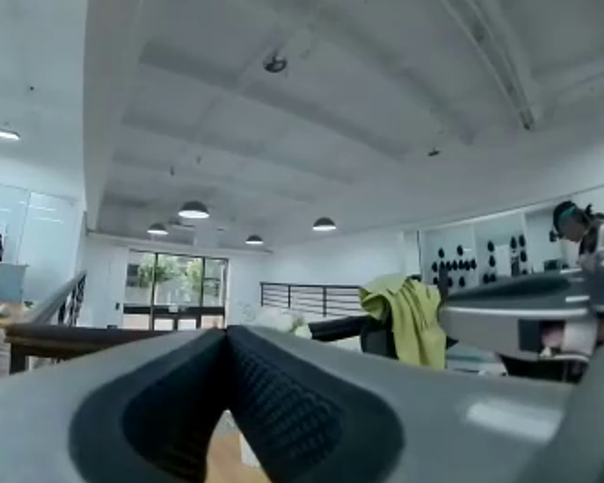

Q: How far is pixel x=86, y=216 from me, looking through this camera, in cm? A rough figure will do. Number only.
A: 412
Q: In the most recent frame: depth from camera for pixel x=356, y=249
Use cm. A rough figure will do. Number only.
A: 703
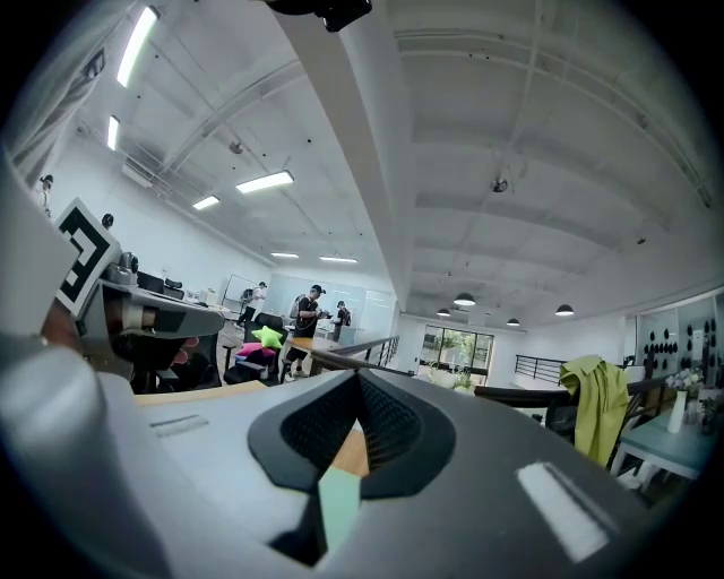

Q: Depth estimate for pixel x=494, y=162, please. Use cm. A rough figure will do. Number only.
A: 174
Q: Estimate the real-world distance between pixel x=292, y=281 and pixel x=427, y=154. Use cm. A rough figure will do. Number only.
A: 544
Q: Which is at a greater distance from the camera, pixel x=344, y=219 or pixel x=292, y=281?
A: pixel x=292, y=281
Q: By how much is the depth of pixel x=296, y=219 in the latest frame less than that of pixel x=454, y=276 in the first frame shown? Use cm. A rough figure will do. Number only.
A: 219
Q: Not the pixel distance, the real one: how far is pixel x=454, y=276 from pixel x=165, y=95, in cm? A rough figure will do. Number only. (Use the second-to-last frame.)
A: 724
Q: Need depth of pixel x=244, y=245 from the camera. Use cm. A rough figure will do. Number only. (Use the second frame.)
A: 523
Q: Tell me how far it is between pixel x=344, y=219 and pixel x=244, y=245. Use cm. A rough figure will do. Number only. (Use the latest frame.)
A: 379
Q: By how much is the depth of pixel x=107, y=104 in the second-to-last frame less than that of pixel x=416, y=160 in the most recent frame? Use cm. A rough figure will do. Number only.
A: 90
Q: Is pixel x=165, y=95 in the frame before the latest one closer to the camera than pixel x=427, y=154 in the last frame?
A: no
